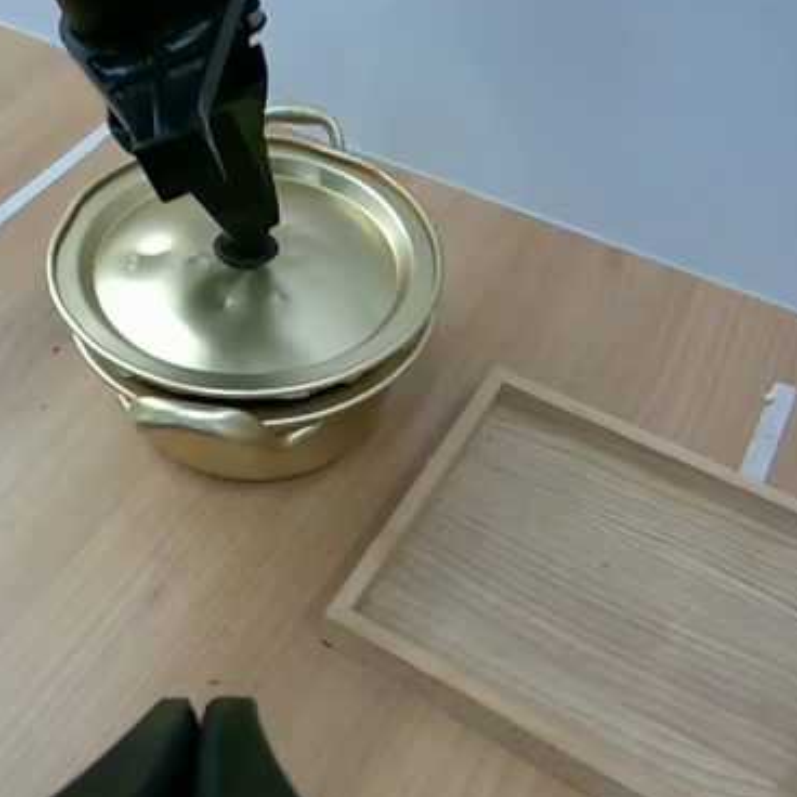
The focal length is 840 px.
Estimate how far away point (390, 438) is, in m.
0.416
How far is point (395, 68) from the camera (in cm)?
49.2
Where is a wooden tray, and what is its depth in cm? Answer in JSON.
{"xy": [618, 605], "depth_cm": 35.5}
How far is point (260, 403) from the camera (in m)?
0.333
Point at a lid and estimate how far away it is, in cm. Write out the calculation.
Pixel: (304, 323)
Edges: (62, 310), (433, 236)
Apparent size = sqrt((433 - 62)**2 + (310 - 236)**2) = 378 px
True size ~ 17.0 cm
Depth = focal length * true size / apparent size = 840 * 17.0 / 378 = 37.8 cm
